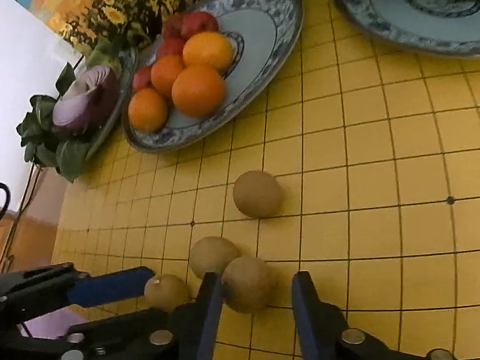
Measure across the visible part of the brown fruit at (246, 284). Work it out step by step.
Real size ~ 2.6 cm
Opposite edges: (238, 312), (255, 257)
Size in pixels = sqrt((255 - 238)**2 + (312 - 257)**2) = 58 px
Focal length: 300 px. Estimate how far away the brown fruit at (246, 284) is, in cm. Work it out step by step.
Depth = focal length * real size / size in pixels = 300 * 2.6 / 58 = 13.4 cm
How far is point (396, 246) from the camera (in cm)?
11.7
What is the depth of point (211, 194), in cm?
18.0
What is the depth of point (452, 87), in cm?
11.9
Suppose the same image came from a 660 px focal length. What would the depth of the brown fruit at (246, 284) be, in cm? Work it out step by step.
Depth = focal length * real size / size in pixels = 660 * 2.6 / 58 = 29.6 cm
